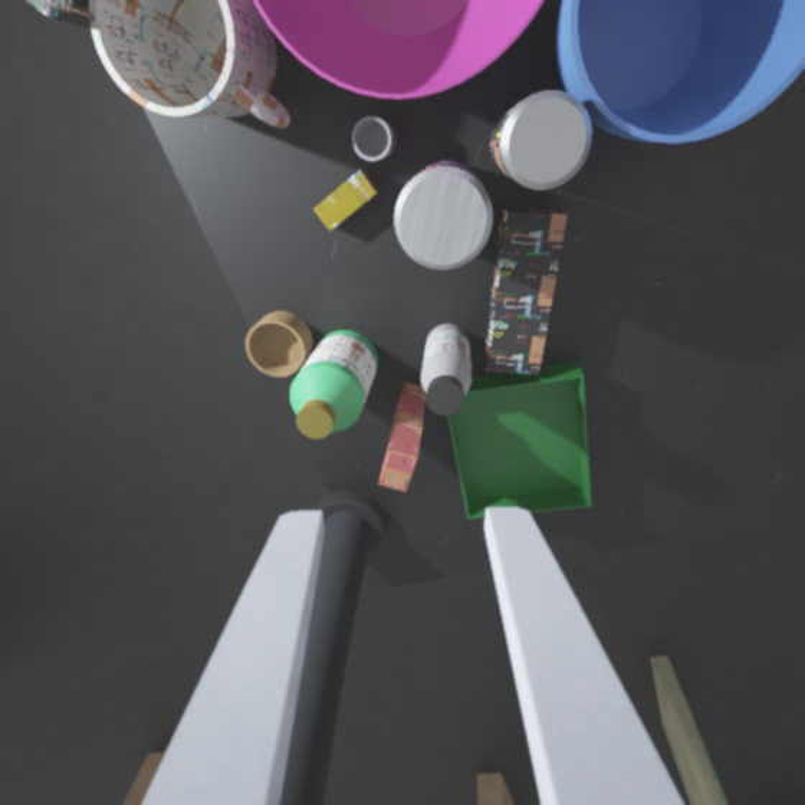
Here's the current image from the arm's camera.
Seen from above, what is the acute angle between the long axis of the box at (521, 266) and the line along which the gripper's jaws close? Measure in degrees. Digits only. 87
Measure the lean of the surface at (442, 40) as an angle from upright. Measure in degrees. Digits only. 50
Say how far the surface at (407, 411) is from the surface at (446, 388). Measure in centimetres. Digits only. 8.7
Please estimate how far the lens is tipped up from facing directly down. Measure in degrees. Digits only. 28
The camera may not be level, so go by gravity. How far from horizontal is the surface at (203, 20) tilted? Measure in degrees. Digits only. 0
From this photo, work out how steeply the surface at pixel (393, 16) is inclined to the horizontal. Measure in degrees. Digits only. 0
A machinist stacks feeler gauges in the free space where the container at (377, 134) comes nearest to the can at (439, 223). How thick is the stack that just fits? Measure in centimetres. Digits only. 2.9
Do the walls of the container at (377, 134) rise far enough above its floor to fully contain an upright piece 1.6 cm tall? Yes.
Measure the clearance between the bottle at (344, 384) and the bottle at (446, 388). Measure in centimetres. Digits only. 5.2
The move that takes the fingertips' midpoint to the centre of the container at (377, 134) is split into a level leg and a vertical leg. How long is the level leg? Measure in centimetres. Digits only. 8.7
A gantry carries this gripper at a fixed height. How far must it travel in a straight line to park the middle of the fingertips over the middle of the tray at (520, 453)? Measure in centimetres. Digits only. 24.0
